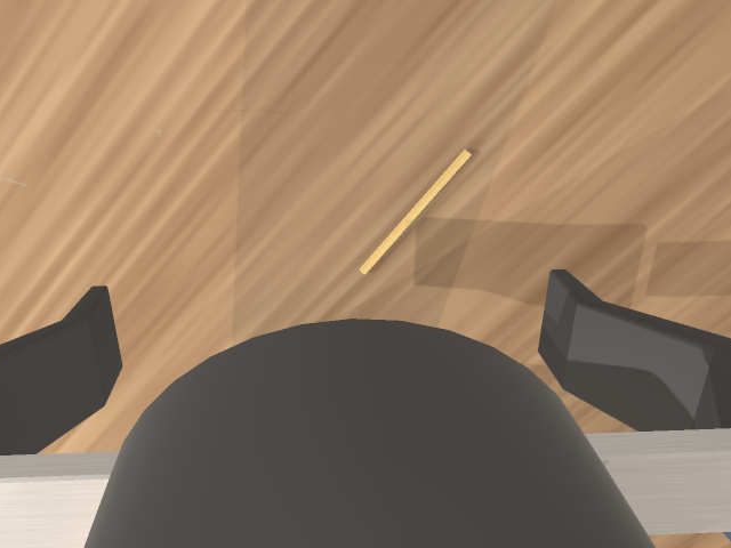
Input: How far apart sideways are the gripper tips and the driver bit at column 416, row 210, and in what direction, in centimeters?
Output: 3.0 cm to the right
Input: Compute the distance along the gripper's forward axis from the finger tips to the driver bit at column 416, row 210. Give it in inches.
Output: 2.2 in
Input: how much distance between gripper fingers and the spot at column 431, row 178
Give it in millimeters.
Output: 70 mm
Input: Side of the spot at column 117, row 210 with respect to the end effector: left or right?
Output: Left
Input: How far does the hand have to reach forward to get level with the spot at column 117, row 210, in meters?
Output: 0.060 m
